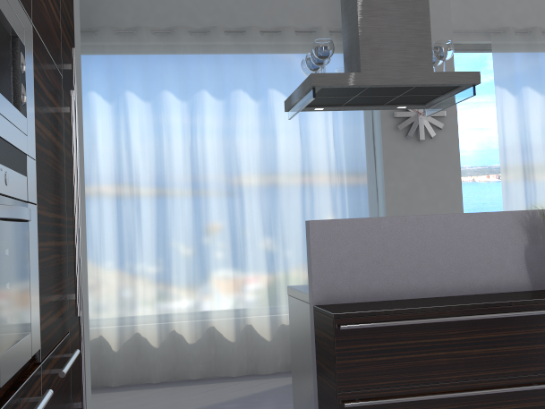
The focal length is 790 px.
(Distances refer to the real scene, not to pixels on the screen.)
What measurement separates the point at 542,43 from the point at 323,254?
454 cm

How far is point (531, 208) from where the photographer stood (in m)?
7.52

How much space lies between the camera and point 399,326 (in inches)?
148

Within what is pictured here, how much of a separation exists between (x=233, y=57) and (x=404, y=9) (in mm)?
3013

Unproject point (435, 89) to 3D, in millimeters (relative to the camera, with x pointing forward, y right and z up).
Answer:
(4642, 964, 678)

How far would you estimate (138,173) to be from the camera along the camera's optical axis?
23.0 feet

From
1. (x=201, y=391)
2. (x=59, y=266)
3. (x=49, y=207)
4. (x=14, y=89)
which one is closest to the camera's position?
(x=14, y=89)

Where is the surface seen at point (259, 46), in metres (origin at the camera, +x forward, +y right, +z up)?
(7.16, -0.12, 1.44)

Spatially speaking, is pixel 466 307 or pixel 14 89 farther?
pixel 466 307

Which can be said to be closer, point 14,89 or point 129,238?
point 14,89

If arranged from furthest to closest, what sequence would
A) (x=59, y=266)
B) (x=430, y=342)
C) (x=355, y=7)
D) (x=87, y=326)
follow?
(x=87, y=326), (x=355, y=7), (x=430, y=342), (x=59, y=266)

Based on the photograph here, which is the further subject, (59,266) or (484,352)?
(484,352)

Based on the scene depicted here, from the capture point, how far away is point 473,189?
25.1 ft

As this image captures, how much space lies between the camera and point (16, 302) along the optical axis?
1967mm

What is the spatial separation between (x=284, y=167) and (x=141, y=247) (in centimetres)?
144

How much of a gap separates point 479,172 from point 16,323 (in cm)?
632

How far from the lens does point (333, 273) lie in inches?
165

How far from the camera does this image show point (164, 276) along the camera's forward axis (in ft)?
22.9

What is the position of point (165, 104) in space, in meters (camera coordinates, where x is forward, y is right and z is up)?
(7.07, -0.95, 0.89)

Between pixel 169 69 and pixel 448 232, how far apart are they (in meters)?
3.62

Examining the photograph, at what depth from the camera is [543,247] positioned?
4380 mm

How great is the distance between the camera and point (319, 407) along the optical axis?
13.6 feet

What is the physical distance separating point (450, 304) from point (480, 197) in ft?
13.2
